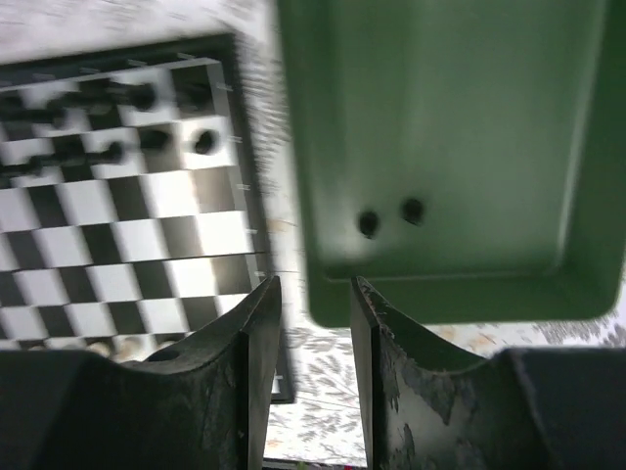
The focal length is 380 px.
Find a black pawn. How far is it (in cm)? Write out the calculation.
Location: (368, 219)
Edge pixels: (368, 211), (368, 238)
Apparent size = 238 − 211 = 27 px
Actual size ≈ 1.9 cm
Distance from the camera = focal length × actual size / apparent size = 380 × 1.9 / 27 = 26.7 cm
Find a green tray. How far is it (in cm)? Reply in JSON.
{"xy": [479, 110], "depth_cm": 24.0}
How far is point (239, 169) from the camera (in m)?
0.253
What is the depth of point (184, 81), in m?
0.234
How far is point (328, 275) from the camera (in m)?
0.291
